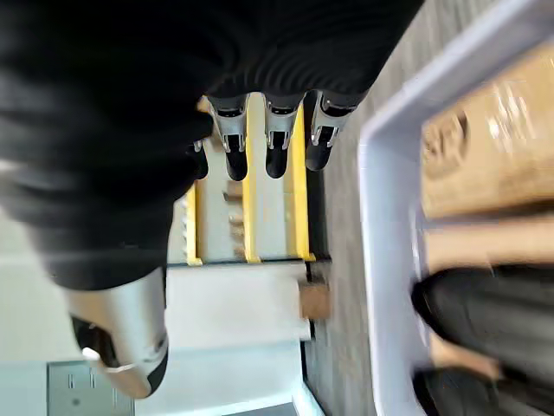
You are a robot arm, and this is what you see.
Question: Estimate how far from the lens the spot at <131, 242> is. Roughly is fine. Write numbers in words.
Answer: Sixty-one millimetres.

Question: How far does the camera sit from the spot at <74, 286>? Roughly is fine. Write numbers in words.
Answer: Sixty-one millimetres.

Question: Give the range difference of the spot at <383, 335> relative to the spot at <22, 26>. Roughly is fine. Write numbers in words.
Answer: Four hundred twelve millimetres.

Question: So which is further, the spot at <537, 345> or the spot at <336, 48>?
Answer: The spot at <537, 345>.

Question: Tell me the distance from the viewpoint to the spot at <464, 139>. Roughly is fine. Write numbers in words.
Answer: Three hundred eleven millimetres.

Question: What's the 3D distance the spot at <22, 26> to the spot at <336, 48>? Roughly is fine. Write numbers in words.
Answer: Sixty-two millimetres.

